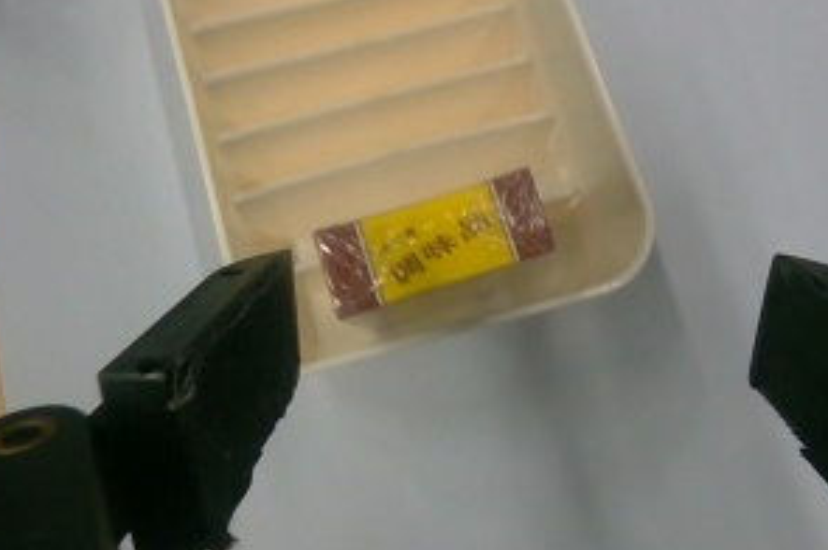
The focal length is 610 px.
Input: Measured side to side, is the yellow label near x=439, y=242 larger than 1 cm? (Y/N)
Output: Y
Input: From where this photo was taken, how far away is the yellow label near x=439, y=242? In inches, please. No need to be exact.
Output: 6
